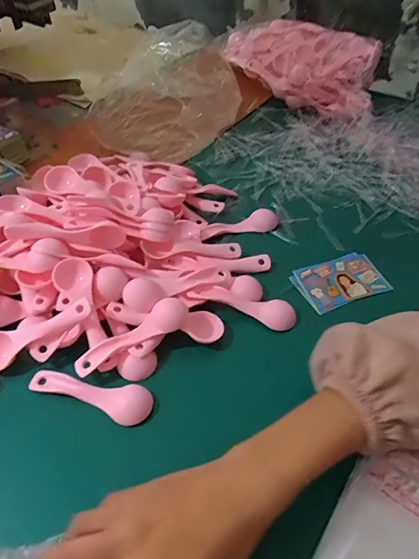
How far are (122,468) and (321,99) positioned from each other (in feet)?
2.10

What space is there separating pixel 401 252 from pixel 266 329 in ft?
0.66

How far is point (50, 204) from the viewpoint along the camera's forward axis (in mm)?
462

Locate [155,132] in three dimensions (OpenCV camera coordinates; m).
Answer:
(-0.091, -0.245, 0.690)

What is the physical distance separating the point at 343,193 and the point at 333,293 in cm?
19.3

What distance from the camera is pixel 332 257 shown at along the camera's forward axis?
48.5 centimetres

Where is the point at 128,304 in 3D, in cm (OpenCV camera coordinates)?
(-7.8, 2.4, 39.7)

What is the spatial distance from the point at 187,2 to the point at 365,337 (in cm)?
145.1

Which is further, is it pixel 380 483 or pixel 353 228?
pixel 353 228

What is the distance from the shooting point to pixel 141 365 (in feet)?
1.25

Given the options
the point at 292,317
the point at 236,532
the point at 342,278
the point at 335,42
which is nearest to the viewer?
the point at 236,532

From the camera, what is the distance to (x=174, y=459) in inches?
15.95

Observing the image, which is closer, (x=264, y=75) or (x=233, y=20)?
(x=264, y=75)

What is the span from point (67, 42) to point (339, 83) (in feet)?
2.50

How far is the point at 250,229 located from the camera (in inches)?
20.29

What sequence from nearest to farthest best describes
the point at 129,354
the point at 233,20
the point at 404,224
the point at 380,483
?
the point at 380,483 < the point at 129,354 < the point at 404,224 < the point at 233,20

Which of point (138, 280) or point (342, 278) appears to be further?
point (342, 278)

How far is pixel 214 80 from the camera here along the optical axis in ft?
2.51

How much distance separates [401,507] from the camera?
295mm

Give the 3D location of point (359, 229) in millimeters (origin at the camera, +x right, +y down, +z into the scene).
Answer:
(188, -63, 517)

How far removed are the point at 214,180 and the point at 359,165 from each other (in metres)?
0.22

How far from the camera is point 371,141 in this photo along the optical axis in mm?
642

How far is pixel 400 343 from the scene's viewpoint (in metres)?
0.29
